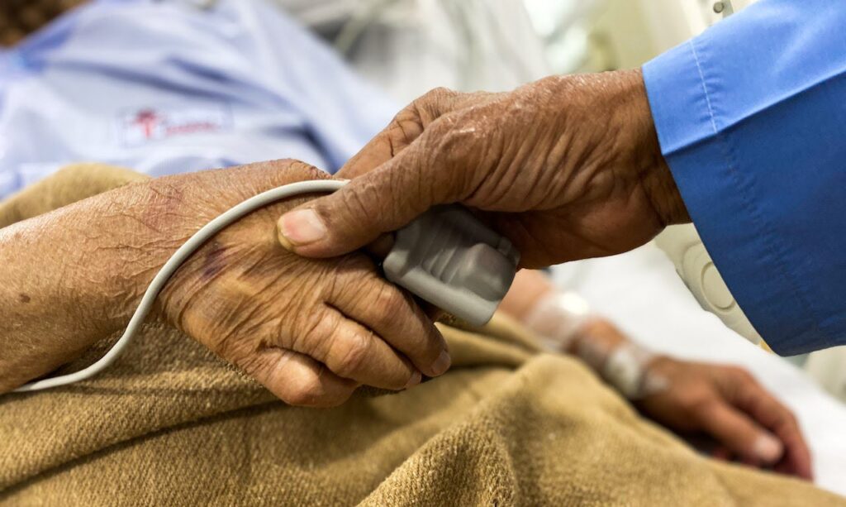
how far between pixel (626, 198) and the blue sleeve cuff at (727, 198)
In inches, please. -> About 1.6 in.
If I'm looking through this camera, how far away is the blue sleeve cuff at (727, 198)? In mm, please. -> 387 mm from the camera.
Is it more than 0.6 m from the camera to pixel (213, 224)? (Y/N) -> N
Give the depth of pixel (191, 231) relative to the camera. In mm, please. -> Pixel (191, 231) sits about 377 mm away.
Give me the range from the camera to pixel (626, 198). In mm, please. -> The depth is 407 mm.
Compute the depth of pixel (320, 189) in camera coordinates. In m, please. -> I'd say 0.377 m.
